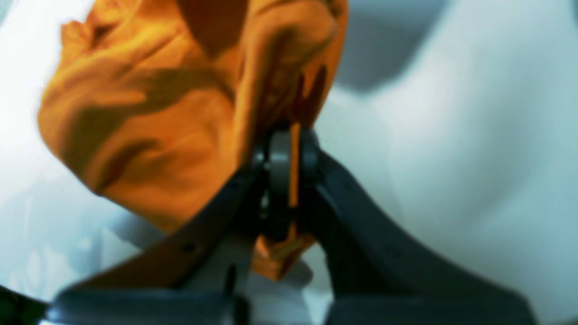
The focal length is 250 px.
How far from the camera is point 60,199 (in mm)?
233

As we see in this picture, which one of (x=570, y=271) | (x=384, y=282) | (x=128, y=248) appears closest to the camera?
(x=384, y=282)

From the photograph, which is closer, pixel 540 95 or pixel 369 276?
pixel 369 276

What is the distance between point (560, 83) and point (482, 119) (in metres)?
0.060

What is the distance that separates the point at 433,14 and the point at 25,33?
46.4cm

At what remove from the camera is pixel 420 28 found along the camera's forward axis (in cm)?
20.4

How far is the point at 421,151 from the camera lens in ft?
0.591

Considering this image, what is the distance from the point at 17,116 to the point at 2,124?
0.86 inches

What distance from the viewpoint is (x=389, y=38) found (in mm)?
207

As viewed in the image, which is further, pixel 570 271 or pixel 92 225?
pixel 92 225

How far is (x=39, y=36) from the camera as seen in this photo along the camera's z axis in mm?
296

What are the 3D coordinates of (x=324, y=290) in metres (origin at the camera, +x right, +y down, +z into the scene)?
(0.024, 0.089, 0.171)

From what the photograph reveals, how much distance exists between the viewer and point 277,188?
9.1cm

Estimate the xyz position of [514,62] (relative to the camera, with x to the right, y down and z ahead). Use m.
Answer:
(0.169, -0.075, 0.184)

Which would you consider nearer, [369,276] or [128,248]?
[369,276]

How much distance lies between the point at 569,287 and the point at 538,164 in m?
0.077

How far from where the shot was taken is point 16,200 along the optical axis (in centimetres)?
24.4

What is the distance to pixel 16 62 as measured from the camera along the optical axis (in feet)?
0.959

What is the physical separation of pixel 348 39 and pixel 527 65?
0.443ft

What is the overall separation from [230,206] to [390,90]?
0.564ft

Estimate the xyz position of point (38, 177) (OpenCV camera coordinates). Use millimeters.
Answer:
(-252, 14, 245)

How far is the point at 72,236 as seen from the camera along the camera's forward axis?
0.221 meters

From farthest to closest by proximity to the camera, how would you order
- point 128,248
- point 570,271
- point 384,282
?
point 128,248 → point 570,271 → point 384,282
